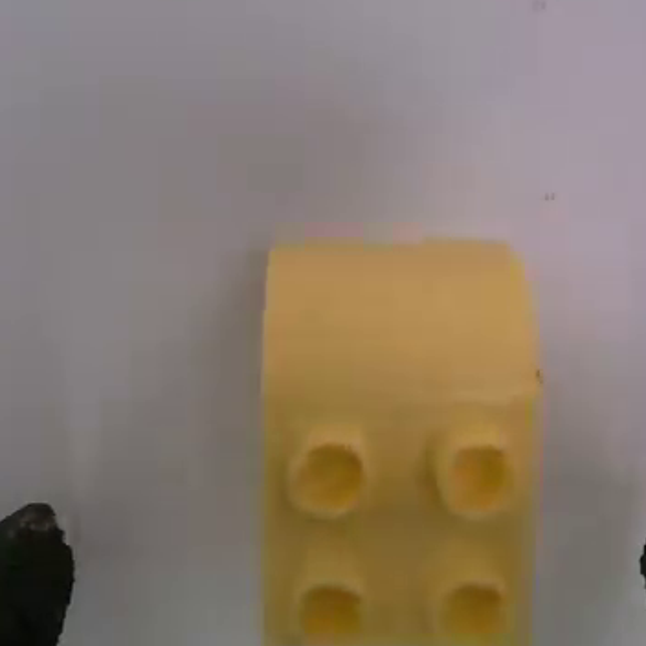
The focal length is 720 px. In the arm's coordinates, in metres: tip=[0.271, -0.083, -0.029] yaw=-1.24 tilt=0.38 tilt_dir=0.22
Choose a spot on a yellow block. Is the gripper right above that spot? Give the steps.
Yellow block: at (399, 446)
Going straight down, the gripper lands at: (353, 547)
Gap right in the picture ≈ 0.004 m
Gap up in the picture ≈ 0.020 m
Picture right, in the arm's axes = (cos(yaw), sin(yaw)) = (cos(-1.24), sin(-1.24)) = (0.325, -0.946)
Picture up, in the arm's axes = (-sin(yaw), cos(yaw)) = (0.946, 0.325)
Move = gap right · picture right + gap up · picture up = 0.004 · (0.325, -0.946) + 0.020 · (0.946, 0.325) = (0.020, 0.003) m
Goal = tip + move = (0.271, -0.083) + (0.020, 0.003) = (0.291, -0.080) m
Distance to move = √(0.020² + 0.003²) = 0.02022 m
Lined up (within 0.02 m)? 0.02022 ≥ 0.02, so no
